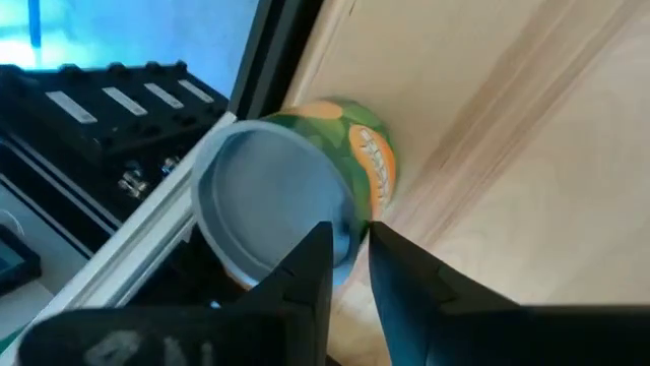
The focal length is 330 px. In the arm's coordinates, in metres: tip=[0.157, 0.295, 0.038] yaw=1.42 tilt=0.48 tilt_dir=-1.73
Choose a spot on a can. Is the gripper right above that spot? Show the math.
Can: at (295, 169)
Where the gripper would land: (355, 239)
Offset right in the image ≈ -0.024 m
Offset up in the image ≈ 0.021 m
Image right, in the arm's axes = (cos(yaw), sin(yaw)) = (cos(1.42), sin(1.42)) = (0.150, 0.989)
Image up, in the arm's axes = (-sin(yaw), cos(yaw)) = (-0.989, 0.150)
Move = offset right * image right + offset up * image up = -0.024 * (0.150, 0.989) + 0.021 * (-0.989, 0.150) = (-0.024, -0.021) m
Target = tip + move = (0.157, 0.295) + (-0.024, -0.021) = (0.133, 0.274) m
Distance to move = sqrt((-0.024)^2 + (-0.021)^2) = 0.032 m
Lined up (within 0.02 m)? 0.032 >= 0.02, so no
